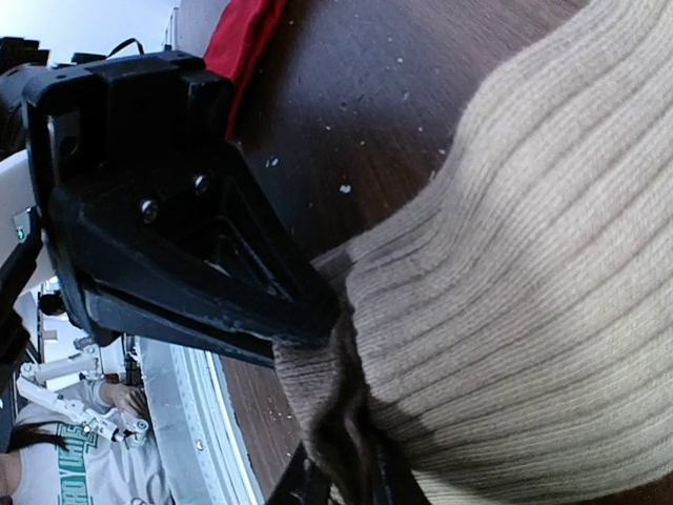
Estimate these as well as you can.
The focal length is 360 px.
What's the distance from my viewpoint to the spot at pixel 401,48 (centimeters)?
It's about 8.8 cm away.
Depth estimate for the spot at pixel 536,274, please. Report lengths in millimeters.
I'd estimate 60 mm.
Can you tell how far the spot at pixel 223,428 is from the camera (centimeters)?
It's roughly 21.3 cm from the lens.
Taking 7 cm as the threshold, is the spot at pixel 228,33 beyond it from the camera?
Yep.
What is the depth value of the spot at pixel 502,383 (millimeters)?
I'd estimate 65 mm.
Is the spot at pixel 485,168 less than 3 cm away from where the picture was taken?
Nope.
